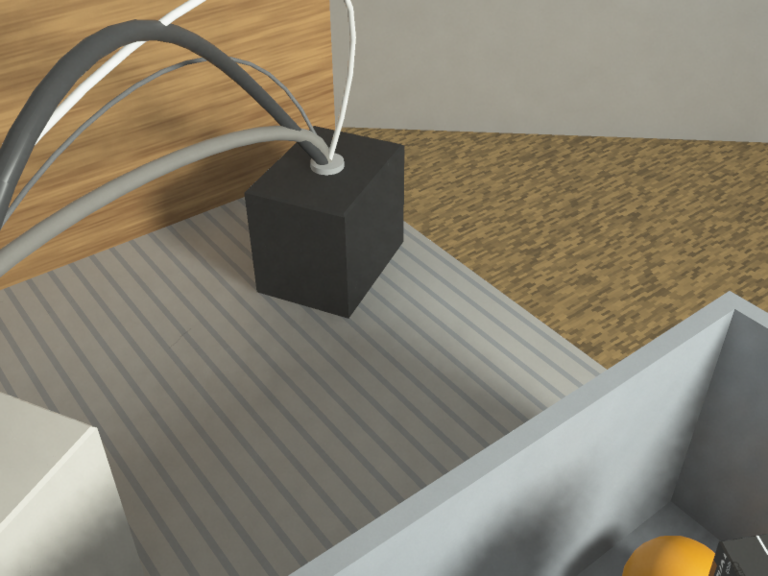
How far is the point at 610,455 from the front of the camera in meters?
0.455

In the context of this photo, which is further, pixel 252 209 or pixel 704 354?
pixel 252 209

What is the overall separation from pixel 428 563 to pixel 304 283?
14.08 inches

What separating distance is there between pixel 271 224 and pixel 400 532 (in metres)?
0.376

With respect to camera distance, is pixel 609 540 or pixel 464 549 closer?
pixel 464 549

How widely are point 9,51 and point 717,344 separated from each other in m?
0.542

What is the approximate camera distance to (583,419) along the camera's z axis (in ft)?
1.340

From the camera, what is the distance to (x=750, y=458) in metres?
0.493

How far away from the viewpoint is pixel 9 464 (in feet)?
1.344

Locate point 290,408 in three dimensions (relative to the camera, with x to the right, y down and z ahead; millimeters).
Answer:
(-70, 89, 634)

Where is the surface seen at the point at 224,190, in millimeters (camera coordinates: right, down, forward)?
(-157, -96, 838)

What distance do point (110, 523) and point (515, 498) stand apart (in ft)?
0.722

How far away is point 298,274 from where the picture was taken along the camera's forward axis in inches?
27.67

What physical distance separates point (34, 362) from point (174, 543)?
0.718 ft

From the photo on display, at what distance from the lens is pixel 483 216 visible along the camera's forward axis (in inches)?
96.96

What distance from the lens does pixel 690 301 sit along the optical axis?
216.2 cm

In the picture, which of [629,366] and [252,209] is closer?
[629,366]

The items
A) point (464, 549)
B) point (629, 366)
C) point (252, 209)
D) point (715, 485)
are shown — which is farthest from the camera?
point (252, 209)

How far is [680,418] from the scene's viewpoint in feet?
1.619

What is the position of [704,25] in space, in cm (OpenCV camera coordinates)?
(96.0, -78.7, 256.2)

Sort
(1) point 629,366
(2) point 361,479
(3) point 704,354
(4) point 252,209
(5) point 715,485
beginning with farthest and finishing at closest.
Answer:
1. (4) point 252,209
2. (2) point 361,479
3. (5) point 715,485
4. (3) point 704,354
5. (1) point 629,366

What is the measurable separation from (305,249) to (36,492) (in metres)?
0.326

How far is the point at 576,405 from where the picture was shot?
1.329ft
